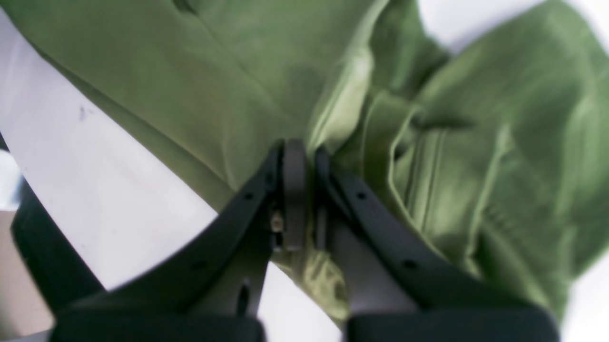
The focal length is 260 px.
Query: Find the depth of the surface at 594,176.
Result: 0.123 m
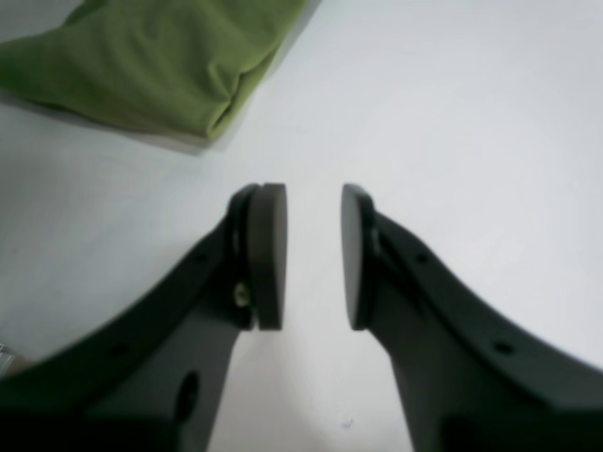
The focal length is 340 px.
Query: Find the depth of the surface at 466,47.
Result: 0.213 m
